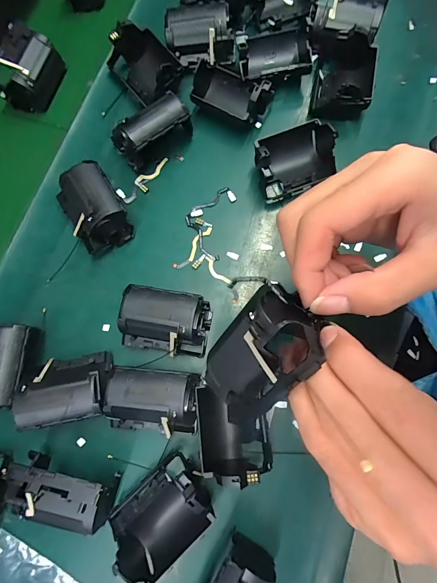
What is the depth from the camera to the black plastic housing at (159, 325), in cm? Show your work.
Edge pixels: (118, 315), (210, 329)
Real span across the view ≈ 7.7 cm
Span in the image = √((210 − 118)² + (329 − 315)²) = 93 px
Focal length ≈ 310 px
Depth = focal length × real span / span in the image = 310 × 7.7 / 93 = 25.7 cm
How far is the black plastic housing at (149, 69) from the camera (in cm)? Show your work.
Edge pixels: (115, 27), (177, 93)
Real span across the view ≈ 9.0 cm
Span in the image = √((177 − 115)² + (93 − 27)²) = 91 px
Depth = focal length × real span / span in the image = 310 × 9.0 / 91 = 30.7 cm
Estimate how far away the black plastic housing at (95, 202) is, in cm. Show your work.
Edge pixels: (73, 166), (113, 248)
Real span across the view ≈ 8.4 cm
Span in the image = √((113 − 73)² + (248 − 166)²) = 91 px
Depth = focal length × real span / span in the image = 310 × 8.4 / 91 = 28.6 cm
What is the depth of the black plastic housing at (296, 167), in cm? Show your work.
Edge pixels: (255, 166), (337, 136)
Real span across the view ≈ 8.2 cm
Span in the image = √((337 − 255)² + (166 − 136)²) = 87 px
Depth = focal length × real span / span in the image = 310 × 8.2 / 87 = 29.2 cm
